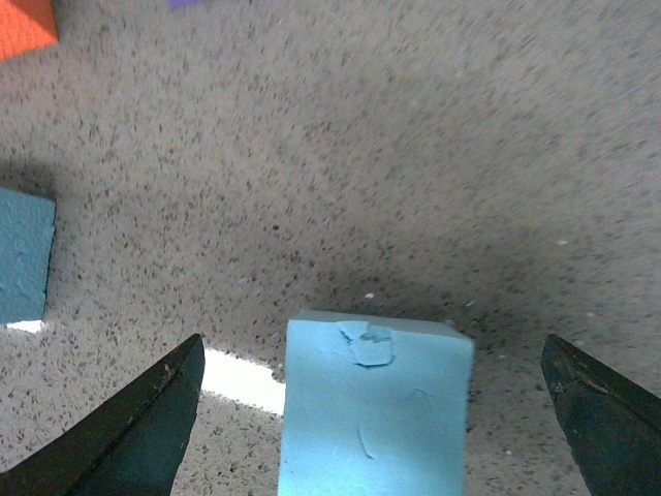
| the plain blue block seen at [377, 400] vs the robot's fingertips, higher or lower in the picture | lower |
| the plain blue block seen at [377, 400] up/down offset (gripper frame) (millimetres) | 29 down |
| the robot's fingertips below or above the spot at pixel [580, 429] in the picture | above |
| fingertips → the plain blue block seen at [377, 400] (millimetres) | 30 |
